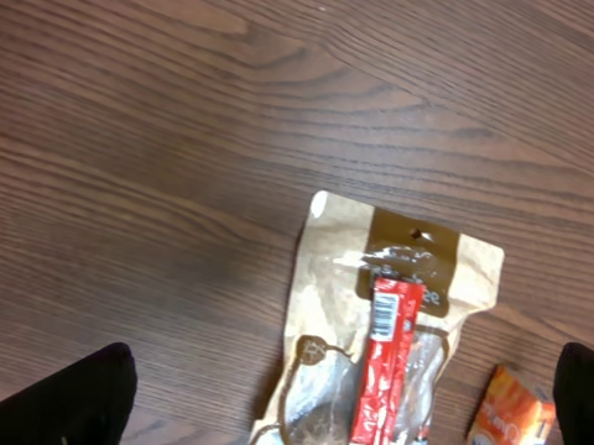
Prompt: Sideways move to line up with the brown pouch, please.
Response: Right: 19 millimetres.

Prompt: In 3D, how far are the fingertips from the red stick pack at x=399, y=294?
Response: 175 millimetres.

Prompt: Ignoring left-right and up-down, how far ahead of the fingers along the tool axis is the brown pouch?
Response: 173 millimetres.

